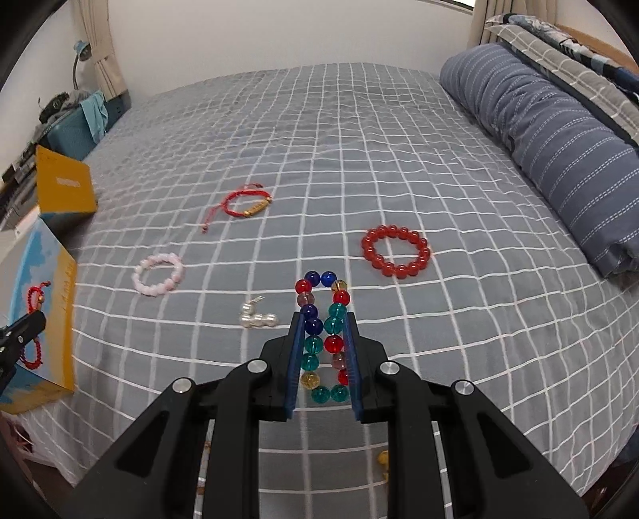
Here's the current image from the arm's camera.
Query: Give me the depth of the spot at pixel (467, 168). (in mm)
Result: 391 millimetres.
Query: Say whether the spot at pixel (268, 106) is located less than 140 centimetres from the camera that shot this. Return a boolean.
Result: True
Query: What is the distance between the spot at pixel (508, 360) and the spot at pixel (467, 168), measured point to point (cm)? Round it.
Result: 36 centimetres.
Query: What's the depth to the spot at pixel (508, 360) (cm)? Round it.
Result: 18 centimetres.
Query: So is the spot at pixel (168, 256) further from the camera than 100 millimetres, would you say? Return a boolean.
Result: True
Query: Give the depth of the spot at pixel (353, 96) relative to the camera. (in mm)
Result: 632 millimetres.
